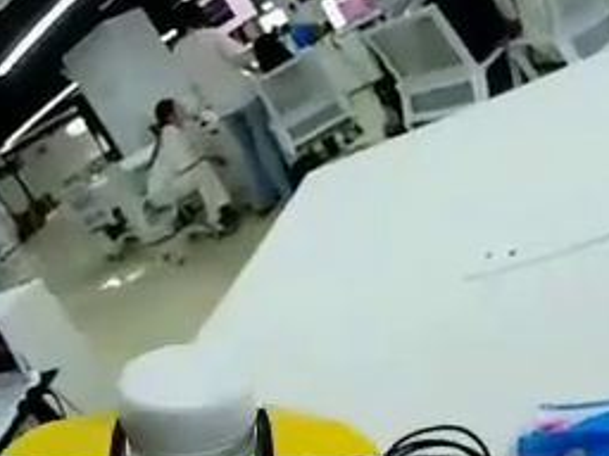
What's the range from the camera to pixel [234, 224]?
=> 3.945 meters.
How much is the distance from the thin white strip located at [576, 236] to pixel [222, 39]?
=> 3.019 meters.
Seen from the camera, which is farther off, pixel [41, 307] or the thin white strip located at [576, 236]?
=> Pixel [41, 307].
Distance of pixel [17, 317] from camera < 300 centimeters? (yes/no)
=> Yes.
